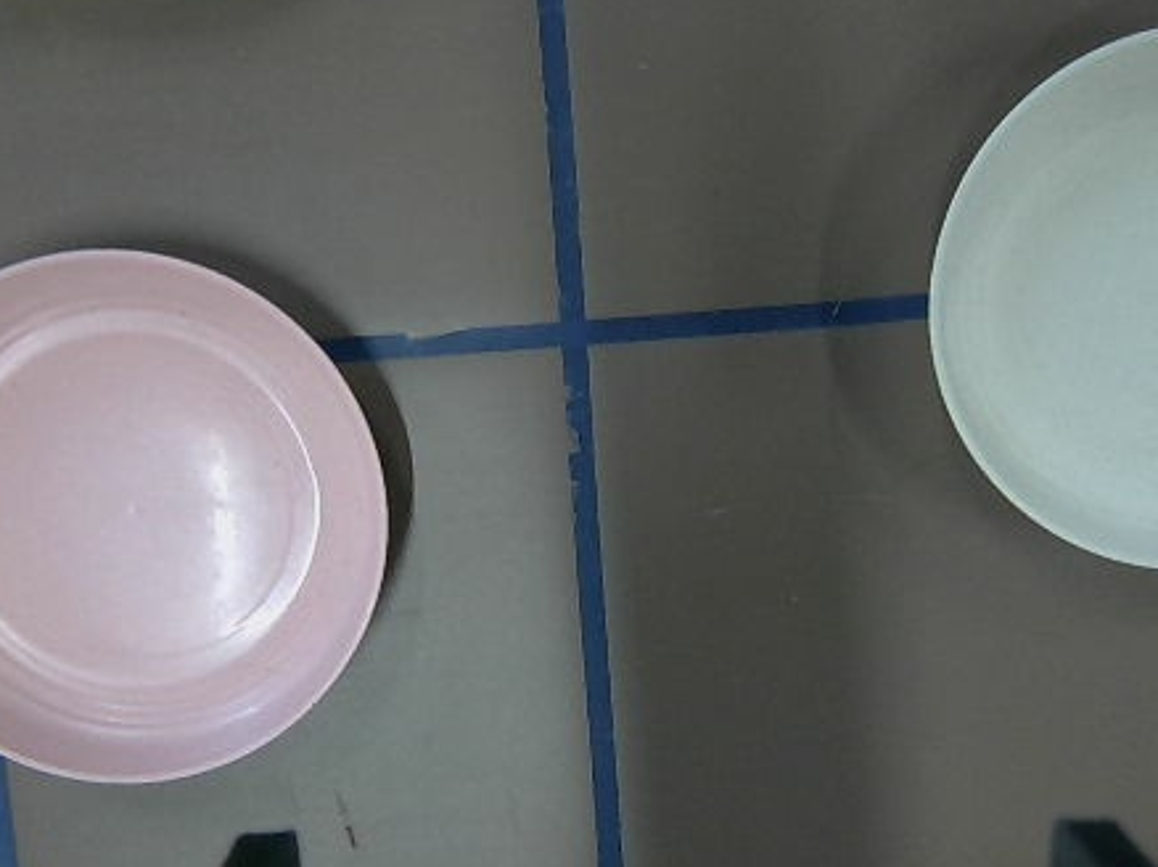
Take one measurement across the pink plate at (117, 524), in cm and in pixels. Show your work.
Actual span ≈ 20.7 cm
Opposite edges: (115, 252), (115, 781)
Span in the image = 781 − 252 = 529 px
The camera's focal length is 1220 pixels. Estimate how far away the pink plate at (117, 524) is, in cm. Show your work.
Depth = focal length × actual span ÷ span in the image = 1220 × 20.7 ÷ 529 = 47.7 cm
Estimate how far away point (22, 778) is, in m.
0.499
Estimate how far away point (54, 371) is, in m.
0.477
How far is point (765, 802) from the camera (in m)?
0.501
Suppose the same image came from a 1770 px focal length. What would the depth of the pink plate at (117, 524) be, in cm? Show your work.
Depth = focal length × actual span ÷ span in the image = 1770 × 20.7 ÷ 529 = 69.3 cm
